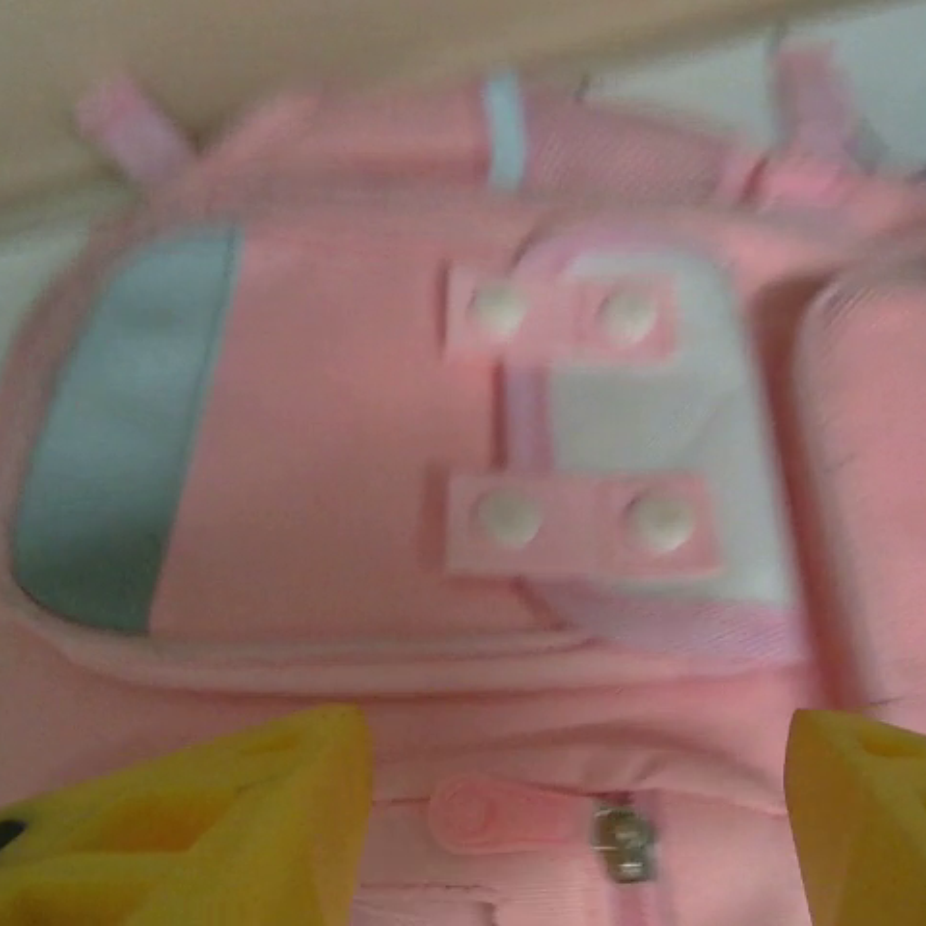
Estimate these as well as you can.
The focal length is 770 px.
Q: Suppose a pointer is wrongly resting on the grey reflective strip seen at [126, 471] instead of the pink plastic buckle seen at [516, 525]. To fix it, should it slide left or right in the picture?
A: right
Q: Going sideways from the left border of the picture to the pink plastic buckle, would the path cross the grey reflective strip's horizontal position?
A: yes
